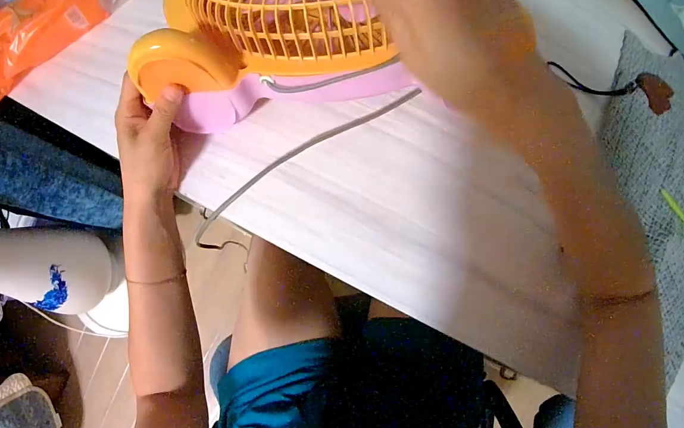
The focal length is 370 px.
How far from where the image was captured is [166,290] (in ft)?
1.000

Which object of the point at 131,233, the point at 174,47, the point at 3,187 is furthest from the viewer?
the point at 3,187

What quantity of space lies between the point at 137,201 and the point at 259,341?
1.066 ft

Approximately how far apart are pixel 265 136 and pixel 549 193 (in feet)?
0.883

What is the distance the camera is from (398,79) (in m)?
0.333

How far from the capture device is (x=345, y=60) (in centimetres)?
25.6

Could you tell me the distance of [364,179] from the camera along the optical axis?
1.030 ft

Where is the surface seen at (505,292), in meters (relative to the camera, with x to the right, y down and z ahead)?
(0.146, 0.066, 0.293)

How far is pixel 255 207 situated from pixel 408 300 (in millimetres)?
154

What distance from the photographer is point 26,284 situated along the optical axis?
0.818 meters

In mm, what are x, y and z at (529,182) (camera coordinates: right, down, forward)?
(171, -30, 301)

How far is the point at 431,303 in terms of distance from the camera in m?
0.296

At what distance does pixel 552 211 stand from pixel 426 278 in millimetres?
136

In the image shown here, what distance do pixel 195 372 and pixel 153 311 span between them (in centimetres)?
8.7

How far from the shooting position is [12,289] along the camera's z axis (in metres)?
0.784

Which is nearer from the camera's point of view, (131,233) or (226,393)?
(131,233)

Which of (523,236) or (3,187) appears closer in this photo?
(523,236)

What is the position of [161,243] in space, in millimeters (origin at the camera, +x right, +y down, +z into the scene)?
(-159, 25, 294)

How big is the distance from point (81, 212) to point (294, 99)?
68.7 centimetres

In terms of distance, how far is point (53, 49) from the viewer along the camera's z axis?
0.347 m

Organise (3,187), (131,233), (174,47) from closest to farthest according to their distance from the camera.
(174,47)
(131,233)
(3,187)

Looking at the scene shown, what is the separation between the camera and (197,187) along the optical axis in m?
0.316
